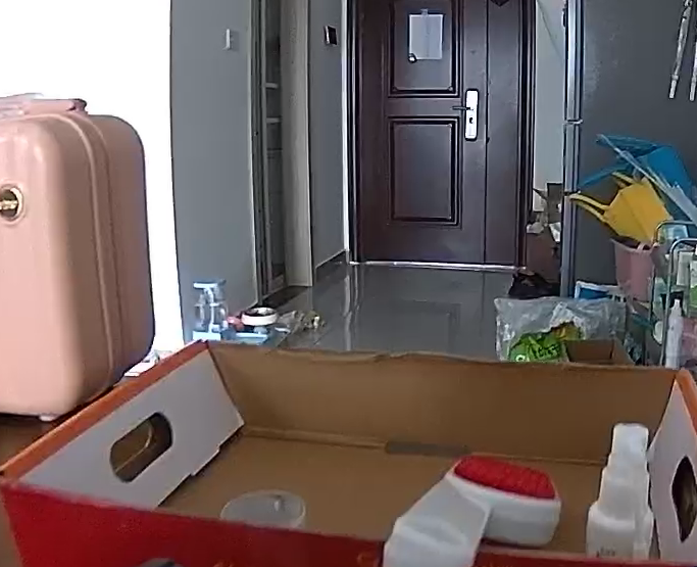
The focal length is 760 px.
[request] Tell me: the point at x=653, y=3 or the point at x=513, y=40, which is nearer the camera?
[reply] the point at x=653, y=3
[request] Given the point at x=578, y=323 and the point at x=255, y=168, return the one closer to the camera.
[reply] the point at x=578, y=323
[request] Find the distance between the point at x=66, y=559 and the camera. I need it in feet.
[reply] 1.0 ft
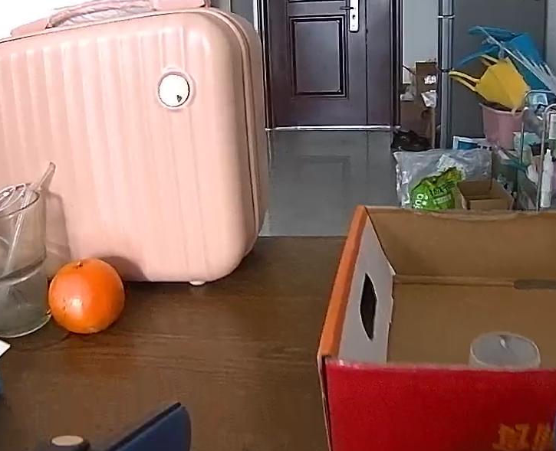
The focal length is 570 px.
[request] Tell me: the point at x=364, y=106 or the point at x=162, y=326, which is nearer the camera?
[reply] the point at x=162, y=326
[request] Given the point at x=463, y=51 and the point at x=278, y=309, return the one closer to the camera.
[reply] the point at x=278, y=309
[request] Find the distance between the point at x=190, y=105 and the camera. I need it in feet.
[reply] 1.4 ft
